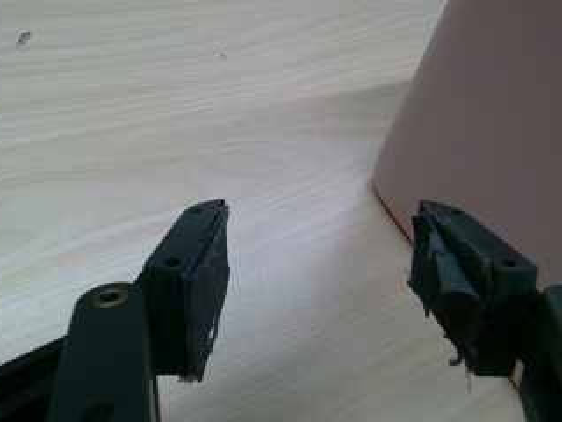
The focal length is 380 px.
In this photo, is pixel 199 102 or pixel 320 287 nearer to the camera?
pixel 320 287

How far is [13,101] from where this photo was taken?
0.656 feet

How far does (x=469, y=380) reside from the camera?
0.15 m

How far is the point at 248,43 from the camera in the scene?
26.1 cm

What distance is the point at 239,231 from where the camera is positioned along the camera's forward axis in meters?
0.17

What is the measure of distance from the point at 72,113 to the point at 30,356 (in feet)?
0.56

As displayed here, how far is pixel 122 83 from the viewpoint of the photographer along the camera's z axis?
21.9 cm

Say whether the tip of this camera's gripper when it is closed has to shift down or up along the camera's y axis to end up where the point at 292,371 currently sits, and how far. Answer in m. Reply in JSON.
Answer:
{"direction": "down", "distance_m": 0.052}

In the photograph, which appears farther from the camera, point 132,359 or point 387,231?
point 387,231

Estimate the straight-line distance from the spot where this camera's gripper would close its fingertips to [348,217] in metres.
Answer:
0.07

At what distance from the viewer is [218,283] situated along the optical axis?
9.1cm

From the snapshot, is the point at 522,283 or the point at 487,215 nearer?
the point at 522,283

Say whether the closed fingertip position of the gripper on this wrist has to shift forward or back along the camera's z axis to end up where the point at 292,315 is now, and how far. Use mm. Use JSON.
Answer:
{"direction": "forward", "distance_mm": 39}

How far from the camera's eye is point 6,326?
13.8 centimetres

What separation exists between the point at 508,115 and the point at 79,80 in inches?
8.41

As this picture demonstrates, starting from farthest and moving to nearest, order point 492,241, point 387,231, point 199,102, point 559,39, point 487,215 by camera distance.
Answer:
point 199,102 → point 387,231 → point 487,215 → point 559,39 → point 492,241

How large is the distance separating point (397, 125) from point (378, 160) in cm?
2.4

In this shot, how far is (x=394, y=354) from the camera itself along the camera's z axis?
14.8 cm

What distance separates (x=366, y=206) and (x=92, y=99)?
157 mm

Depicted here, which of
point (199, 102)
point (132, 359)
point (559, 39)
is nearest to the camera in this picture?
point (132, 359)

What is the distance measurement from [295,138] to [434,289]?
5.71 inches

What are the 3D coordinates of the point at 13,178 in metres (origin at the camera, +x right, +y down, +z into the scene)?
(-0.120, -0.015, 0.173)

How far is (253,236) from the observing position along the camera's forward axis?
17.2 cm

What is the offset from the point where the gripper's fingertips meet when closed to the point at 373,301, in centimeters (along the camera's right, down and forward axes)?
(2.7, 3.1, 4.7)

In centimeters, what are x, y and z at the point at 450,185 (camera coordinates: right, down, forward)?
(6.8, -1.0, 15.0)

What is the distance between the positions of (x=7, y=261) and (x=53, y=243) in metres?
0.02

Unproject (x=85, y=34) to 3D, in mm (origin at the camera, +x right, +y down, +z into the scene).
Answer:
(-123, -111, 241)
